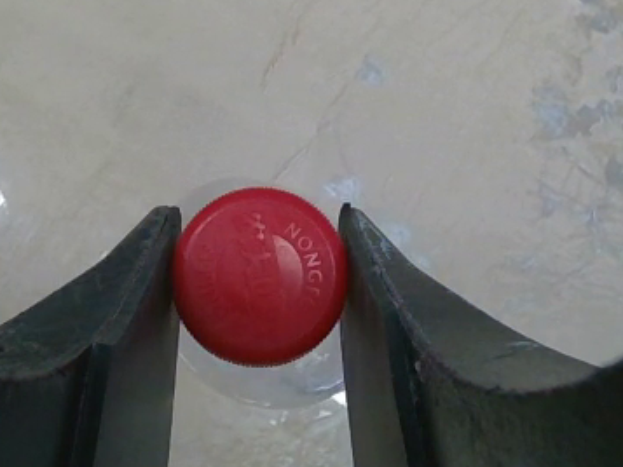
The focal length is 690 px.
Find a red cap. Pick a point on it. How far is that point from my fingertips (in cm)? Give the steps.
Where the fingertips would meet: at (260, 224), depth ≈ 14.9 cm
Red cap: at (259, 257), depth ≈ 12.1 cm
Ahead = object depth - fingertip depth = 12.1 - 14.9 = -2.8 cm
Right of the fingertips ≈ 0.0 cm
Down from the fingertips ≈ 0.3 cm
Total distance = √(ahead² + right² + down²) = √((-2.8)² + 0.0² + 0.3²) = 2.8 cm
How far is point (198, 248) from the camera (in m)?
0.124
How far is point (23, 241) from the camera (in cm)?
33.4
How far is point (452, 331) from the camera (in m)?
0.082
